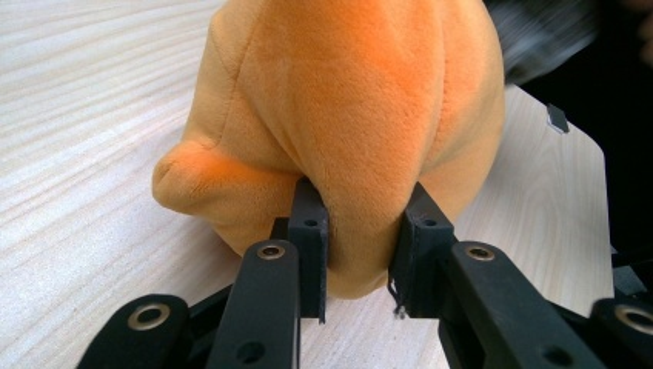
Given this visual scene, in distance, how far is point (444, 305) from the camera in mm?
74

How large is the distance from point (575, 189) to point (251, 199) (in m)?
0.31

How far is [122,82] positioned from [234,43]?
0.436 ft

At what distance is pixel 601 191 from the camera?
0.31 meters

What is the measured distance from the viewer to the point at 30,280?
11.6 cm

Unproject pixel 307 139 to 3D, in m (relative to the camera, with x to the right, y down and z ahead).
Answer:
(-0.005, -0.011, 0.082)

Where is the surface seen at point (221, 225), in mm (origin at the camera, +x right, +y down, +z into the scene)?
(-34, 13, 109)

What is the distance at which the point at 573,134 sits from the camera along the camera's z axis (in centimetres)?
36.6

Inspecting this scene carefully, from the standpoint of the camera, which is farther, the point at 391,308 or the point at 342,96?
the point at 391,308

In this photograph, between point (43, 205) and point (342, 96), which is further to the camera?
point (43, 205)

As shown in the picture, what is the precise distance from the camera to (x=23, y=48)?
0.17 m

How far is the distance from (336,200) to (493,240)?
171mm

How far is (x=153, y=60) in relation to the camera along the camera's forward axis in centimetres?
20.3

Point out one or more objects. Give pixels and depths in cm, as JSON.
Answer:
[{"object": "orange plush toy", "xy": [347, 116], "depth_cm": 7.8}]

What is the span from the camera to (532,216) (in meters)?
0.25

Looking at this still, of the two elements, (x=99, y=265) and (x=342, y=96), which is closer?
(x=342, y=96)

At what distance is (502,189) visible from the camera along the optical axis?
253 millimetres

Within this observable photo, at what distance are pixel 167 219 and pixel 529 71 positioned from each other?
0.20 m
